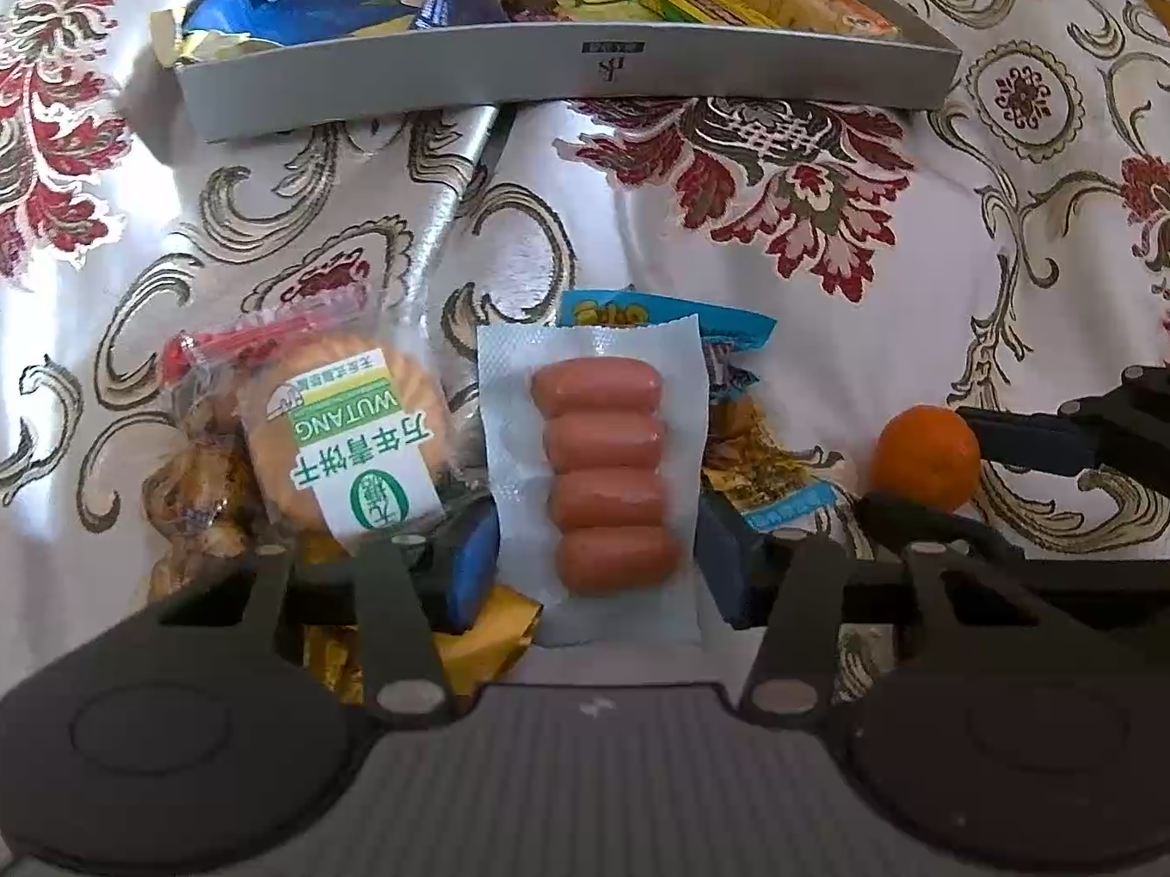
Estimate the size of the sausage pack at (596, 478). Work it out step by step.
True size ≈ 8.2 cm
Opposite edges: (591, 327), (602, 640)
Size in pixels = sqrt((602 - 591)^2 + (640 - 327)^2) = 313 px
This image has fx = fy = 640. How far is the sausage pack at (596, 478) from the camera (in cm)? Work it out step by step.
Depth = focal length * true size / size in pixels = 640 * 8.2 / 313 = 16.8 cm
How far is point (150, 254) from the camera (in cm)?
19.6
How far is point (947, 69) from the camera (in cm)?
25.5
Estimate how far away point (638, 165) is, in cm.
22.6
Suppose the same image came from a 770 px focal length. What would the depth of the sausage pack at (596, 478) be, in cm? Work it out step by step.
Depth = focal length * true size / size in pixels = 770 * 8.2 / 313 = 20.2 cm
